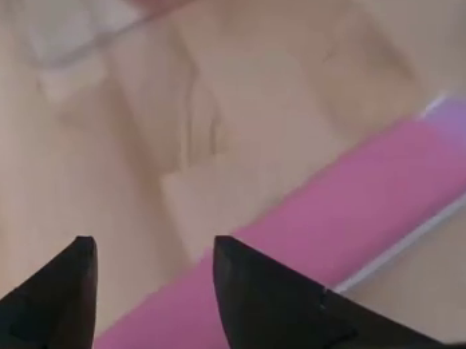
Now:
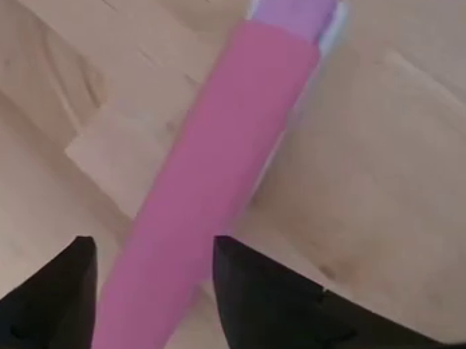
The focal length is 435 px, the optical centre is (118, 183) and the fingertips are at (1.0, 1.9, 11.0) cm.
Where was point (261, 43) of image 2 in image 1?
[424, 139]
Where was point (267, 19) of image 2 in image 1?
[437, 125]
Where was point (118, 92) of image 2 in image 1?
[238, 149]
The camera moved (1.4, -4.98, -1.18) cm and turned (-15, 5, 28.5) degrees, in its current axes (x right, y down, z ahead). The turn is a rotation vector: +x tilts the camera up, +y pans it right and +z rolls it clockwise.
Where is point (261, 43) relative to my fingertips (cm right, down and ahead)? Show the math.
In image 1: (424, 139)
Lens distortion: small
Corrected for the turn = (424, 139) rotated by (15, -5, -28.5) degrees = (312, -116)
Disparity in y = -116 - 43 = -159 px
Pixels from centre = -116 - 183 = -299 px
Depth = (focal length · move down - pixels from centre · move ahead) / disparity = (435 · (-4.98) - (-299) · (-1.18)) / (-159) = (-2166.3 - 352.82) / (-159) = -2519.12 / (-159) = 15.8 cm
Right of the camera = (x - centre x) · depth / focal length = (261 - 118) · 15.8 / 435 = 5.2 cm
Down from the camera = (y - centre y) · depth / focal length = (43 - 183) · 15.8 / 435 = -5.1 cm
From the fingertips = (right, down, depth) - fingertips = (5.2, -5.1, 15.8) - (1.0, 1.9, 11.0) = (4.2, -7.0, 4.8) cm
Between the fingers? no
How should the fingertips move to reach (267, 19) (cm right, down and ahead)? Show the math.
In image 1: (437, 125)
Lens distortion: small
Corrected for the turn = (437, 125) rotated by (15, -5, -28.5) degrees = (319, -137)
Disparity in y = -137 - 19 = -156 px
Pixels from centre = -137 - 183 = -320 px
Depth = (focal length · move down - pixels from centre · move ahead) / disparity = (435 · (-4.98) - (-320) · (-1.18)) / (-156) = (-2166.3 - 377.6) / (-156) = -2543.9 / (-156) = 16.3 cm
Right of the camera = (x - centre x) · depth / focal length = (267 - 118) · 16.3 / 435 = 5.6 cm
Down from the camera = (y - centre y) · depth / focal length = (19 - 183) · 16.3 / 435 = -6.1 cm
From the fingertips = (right, down, depth) - fingertips = (5.6, -6.1, 16.3) - (1.0, 1.9, 11.0) = (4.6, -8.0, 5.3) cm
Between the fingers? no
